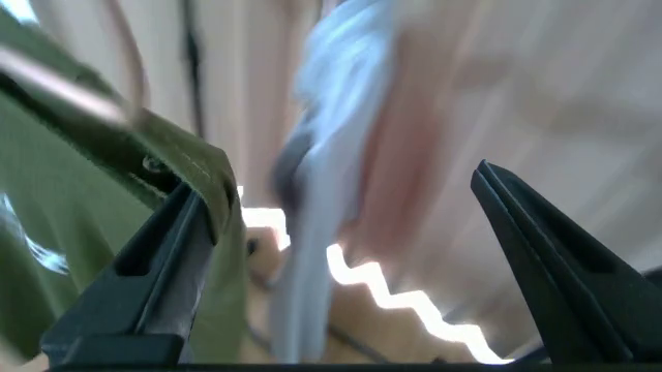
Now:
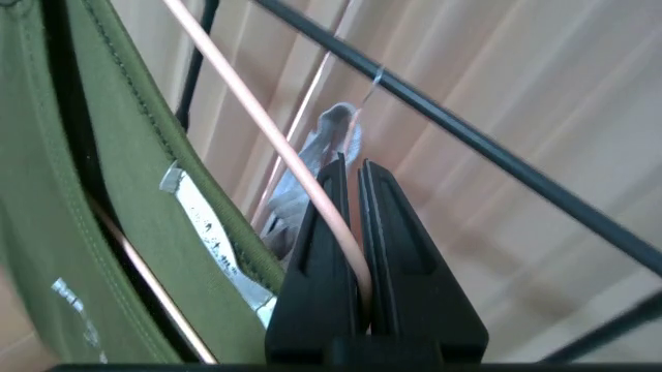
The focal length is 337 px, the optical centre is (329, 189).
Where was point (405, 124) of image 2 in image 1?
out of view
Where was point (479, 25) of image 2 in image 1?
out of view
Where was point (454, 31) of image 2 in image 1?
out of view
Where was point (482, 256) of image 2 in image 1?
[593, 126]
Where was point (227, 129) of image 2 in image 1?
[253, 59]
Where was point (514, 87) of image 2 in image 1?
out of view
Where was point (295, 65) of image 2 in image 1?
out of view
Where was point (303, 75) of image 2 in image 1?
out of view
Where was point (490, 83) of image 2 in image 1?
out of view
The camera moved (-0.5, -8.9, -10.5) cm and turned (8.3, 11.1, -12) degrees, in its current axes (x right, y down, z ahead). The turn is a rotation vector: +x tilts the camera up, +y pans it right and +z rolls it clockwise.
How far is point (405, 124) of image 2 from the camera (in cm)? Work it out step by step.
In image 1: out of view, so can't triangulate
Estimated depth ≈ 71.2 cm
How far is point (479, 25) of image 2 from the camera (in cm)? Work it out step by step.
In image 1: out of view, so can't triangulate
Estimated depth ≈ 57.9 cm
